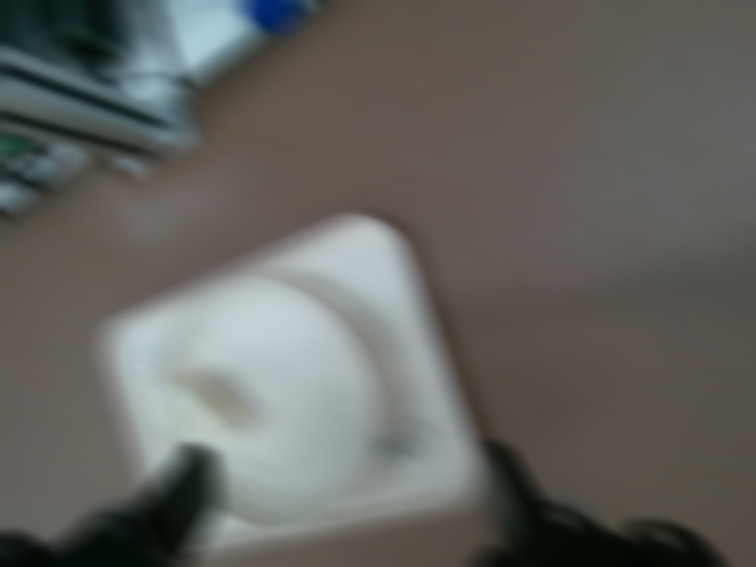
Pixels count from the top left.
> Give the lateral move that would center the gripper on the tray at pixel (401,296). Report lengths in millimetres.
28mm right.
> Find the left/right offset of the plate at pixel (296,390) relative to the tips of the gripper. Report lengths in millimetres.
55mm left.
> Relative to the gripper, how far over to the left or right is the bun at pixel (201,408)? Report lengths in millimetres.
126mm left.
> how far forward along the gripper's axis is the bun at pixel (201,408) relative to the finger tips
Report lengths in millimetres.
183mm.
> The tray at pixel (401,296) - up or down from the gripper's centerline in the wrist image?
Up.
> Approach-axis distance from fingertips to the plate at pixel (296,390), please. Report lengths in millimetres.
201mm.
